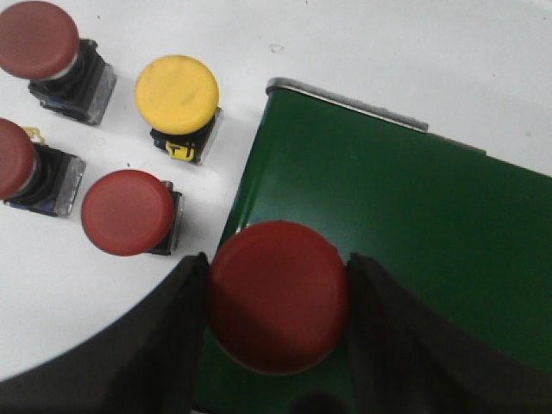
Operator: Ranking the objects by how close they appear to the image's bottom edge, closest first, does the yellow cap at (177,88) rank above the red button at (279,285)?
Robot: No
Operator: In a coordinate system for this image where y increases upward, would the red button at (279,285) get a higher y value than the yellow cap at (177,88)?
Robot: No
Operator: Would a camera move just long enough to touch the red button at (279,285) be too short to touch the yellow cap at (177,88)?
Robot: Yes
Operator: Which way does the red button at (279,285) slide in the picture if it's pulled away from the yellow cap at (177,88), right or left?
Robot: Right
Operator: If this photo were rotated 180 degrees, which side of the yellow cap at (177,88) would the red button at (279,285) be on: left or right?
Robot: Left
